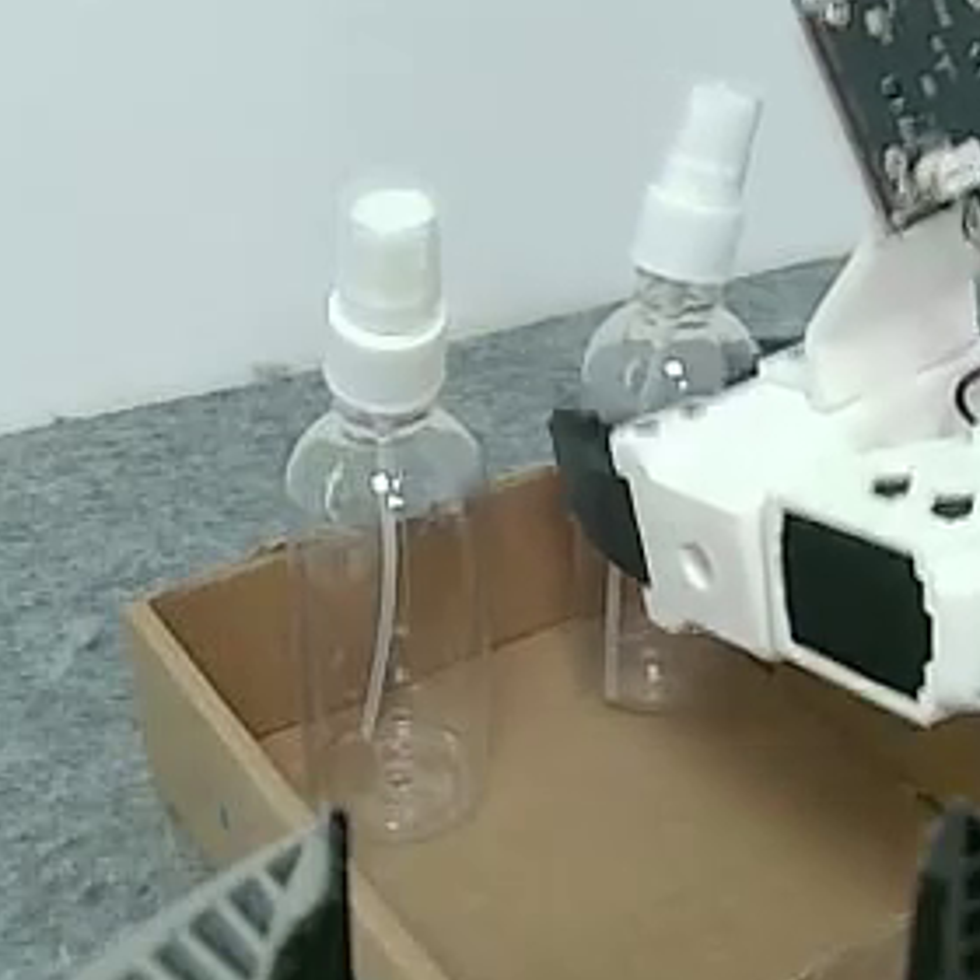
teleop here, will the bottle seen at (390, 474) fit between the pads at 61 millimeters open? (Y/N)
Y
